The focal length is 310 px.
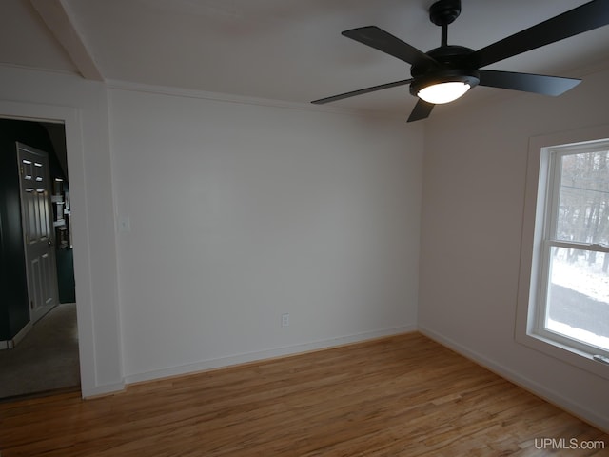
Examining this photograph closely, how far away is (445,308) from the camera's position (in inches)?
132

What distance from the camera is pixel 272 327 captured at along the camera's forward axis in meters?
3.04

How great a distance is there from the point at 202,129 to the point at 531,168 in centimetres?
274

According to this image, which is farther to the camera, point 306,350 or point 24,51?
point 306,350

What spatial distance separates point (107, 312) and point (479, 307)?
10.8 ft

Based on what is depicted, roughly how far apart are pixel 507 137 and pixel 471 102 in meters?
0.49

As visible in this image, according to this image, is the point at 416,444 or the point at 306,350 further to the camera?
the point at 306,350

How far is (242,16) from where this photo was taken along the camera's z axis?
5.14 feet

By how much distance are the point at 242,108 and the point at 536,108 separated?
2.43 meters

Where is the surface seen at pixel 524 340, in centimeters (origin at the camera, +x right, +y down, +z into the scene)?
(183, 93, 257)

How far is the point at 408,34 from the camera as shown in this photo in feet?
5.66

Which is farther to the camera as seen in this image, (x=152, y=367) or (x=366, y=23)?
(x=152, y=367)

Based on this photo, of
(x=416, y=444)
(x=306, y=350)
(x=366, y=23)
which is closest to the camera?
(x=366, y=23)

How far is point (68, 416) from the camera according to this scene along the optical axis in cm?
221

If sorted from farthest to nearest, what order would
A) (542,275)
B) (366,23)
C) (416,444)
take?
(542,275), (416,444), (366,23)

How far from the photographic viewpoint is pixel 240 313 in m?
2.91

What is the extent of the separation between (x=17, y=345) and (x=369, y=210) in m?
4.01

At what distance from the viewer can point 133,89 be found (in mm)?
2434

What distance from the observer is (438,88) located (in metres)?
1.42

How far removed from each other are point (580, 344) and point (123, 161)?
3778 mm

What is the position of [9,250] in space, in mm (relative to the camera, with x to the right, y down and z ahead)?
(-3076, 234, 3229)

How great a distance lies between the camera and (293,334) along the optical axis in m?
3.13

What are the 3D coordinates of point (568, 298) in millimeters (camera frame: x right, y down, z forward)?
(2081, 551, 2436)
